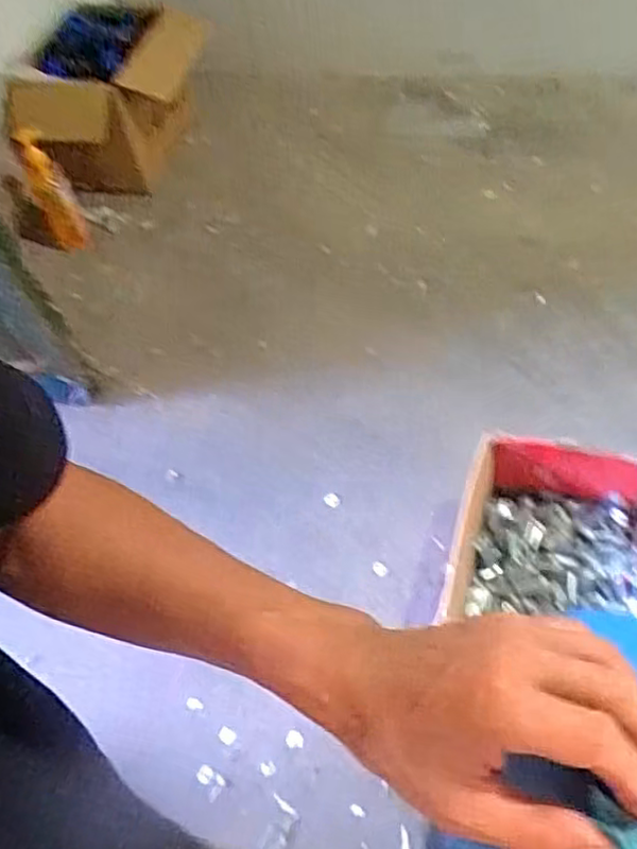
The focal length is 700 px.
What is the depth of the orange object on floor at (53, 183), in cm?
163.7
